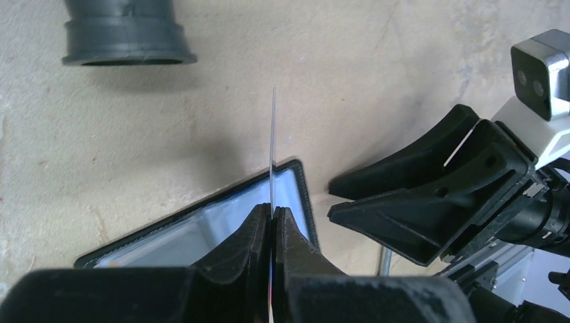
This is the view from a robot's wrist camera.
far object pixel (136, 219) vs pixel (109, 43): pixel (136, 219)
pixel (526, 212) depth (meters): 0.197
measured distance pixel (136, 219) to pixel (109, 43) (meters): 0.108
